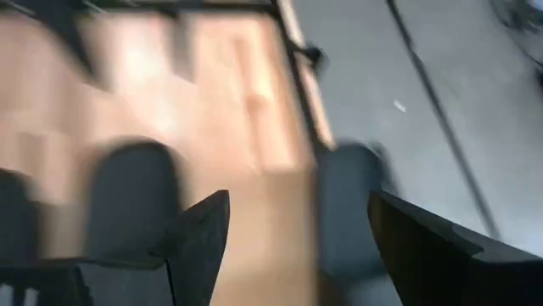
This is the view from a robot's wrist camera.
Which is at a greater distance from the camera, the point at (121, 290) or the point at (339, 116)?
point at (339, 116)
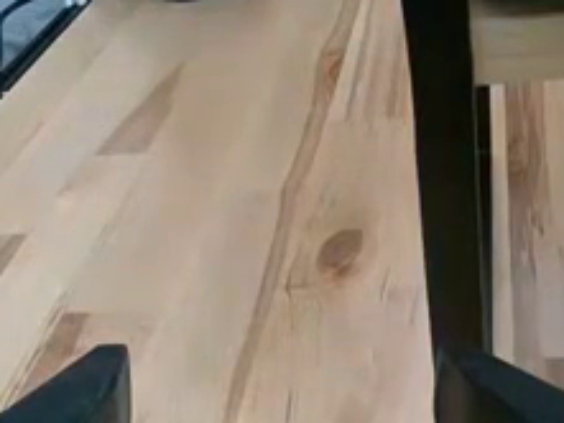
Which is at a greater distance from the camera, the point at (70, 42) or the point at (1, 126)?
point at (70, 42)
